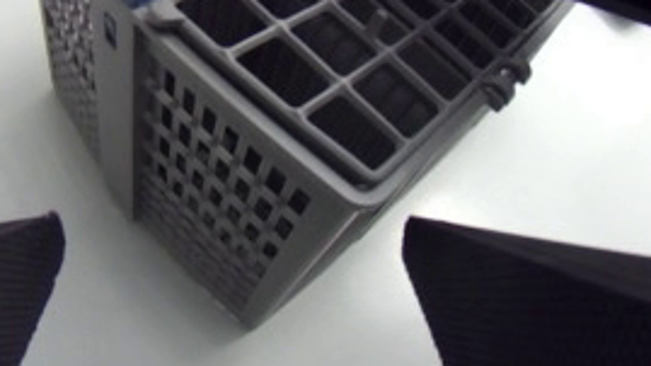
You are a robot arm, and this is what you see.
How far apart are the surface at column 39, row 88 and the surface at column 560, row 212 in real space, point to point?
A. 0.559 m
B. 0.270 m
B
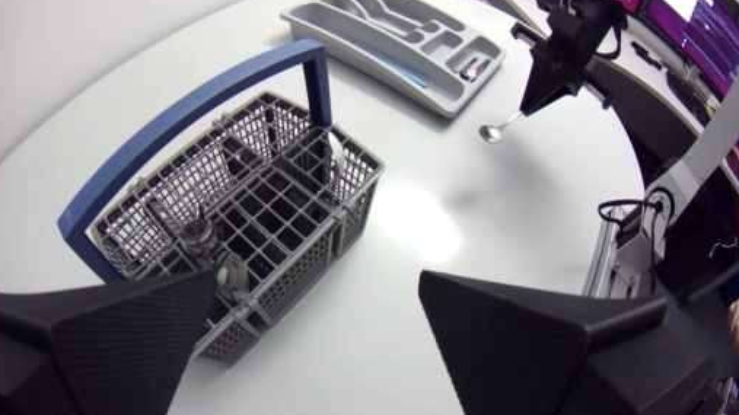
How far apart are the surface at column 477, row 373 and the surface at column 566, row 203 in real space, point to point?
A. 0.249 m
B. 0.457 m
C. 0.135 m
B
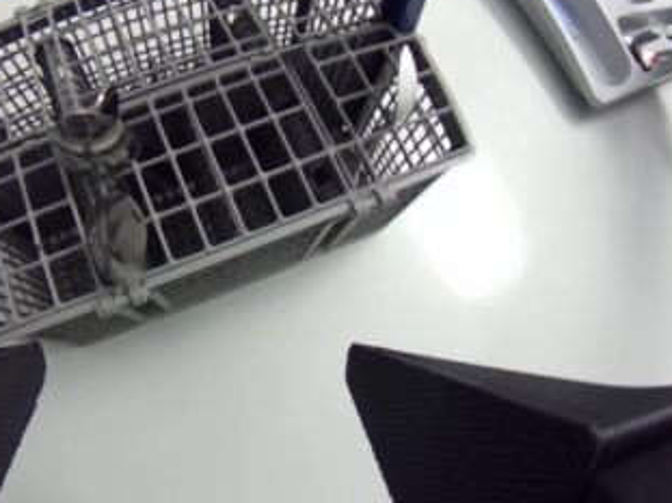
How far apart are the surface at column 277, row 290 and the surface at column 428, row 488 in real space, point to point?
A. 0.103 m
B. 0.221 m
B
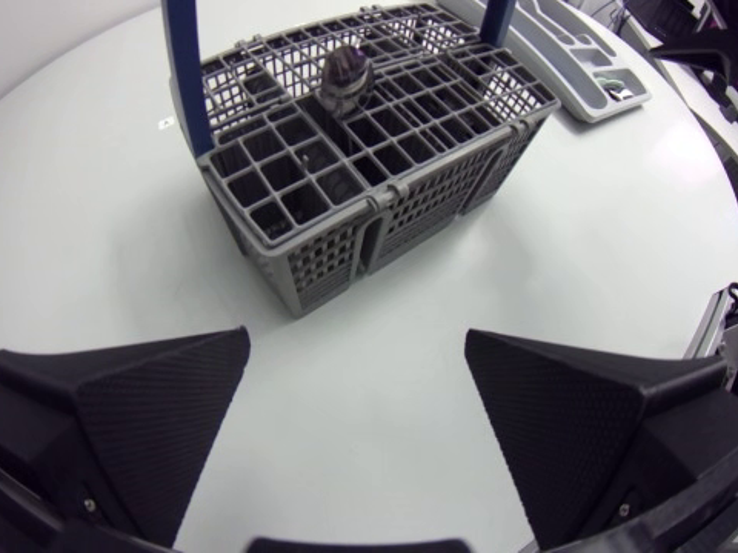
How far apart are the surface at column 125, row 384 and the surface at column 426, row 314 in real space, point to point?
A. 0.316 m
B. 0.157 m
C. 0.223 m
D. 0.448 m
C
